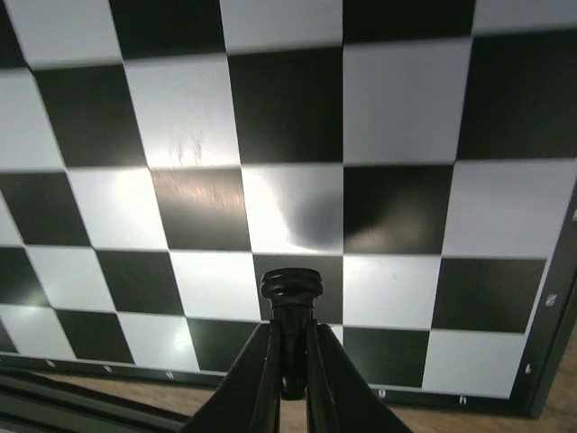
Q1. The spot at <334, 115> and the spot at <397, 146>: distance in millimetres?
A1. 20 mm

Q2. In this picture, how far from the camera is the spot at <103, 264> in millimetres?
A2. 138 mm

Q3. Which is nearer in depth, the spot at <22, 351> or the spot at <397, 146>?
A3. the spot at <397, 146>

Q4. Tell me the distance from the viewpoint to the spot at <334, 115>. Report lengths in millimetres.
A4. 100 mm

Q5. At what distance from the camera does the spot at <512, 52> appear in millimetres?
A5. 87 mm

